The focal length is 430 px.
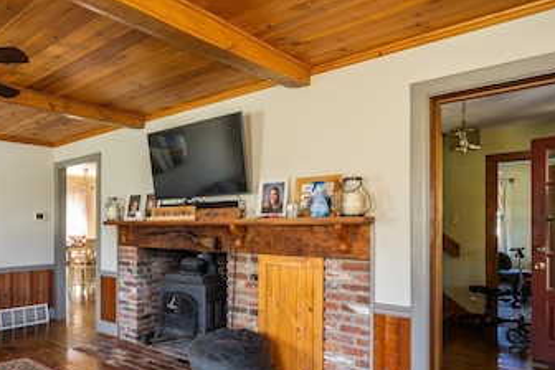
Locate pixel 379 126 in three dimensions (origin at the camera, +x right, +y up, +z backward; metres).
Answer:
(0.62, 0.36, -2.98)

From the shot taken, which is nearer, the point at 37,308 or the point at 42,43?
the point at 42,43

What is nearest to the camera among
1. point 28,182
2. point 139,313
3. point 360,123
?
point 360,123

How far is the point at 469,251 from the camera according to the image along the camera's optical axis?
5.92 m

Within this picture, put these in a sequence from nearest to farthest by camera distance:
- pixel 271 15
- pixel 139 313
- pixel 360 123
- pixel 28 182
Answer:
pixel 271 15 < pixel 360 123 < pixel 139 313 < pixel 28 182

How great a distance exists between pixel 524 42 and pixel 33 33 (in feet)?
8.93

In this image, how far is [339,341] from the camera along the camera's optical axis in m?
2.96

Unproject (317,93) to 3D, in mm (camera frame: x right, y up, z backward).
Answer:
(256, 635, -3265)

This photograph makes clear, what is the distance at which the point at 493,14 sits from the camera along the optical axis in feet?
8.65

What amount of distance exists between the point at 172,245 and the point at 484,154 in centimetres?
397

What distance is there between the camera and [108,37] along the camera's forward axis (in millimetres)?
2575

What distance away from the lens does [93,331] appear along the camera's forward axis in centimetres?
466

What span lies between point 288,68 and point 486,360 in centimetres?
323

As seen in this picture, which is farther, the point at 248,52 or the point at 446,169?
the point at 446,169

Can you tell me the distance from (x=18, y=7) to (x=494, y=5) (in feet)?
8.09

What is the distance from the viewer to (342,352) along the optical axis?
116 inches

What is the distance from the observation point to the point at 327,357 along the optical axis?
2.98 meters

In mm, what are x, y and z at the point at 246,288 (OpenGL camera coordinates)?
(-270, -853, -3469)

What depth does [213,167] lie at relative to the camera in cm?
367

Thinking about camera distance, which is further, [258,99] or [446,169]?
[446,169]

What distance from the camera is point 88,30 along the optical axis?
2.48 m

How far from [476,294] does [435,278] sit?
11.3 ft

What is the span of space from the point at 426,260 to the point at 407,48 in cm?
130
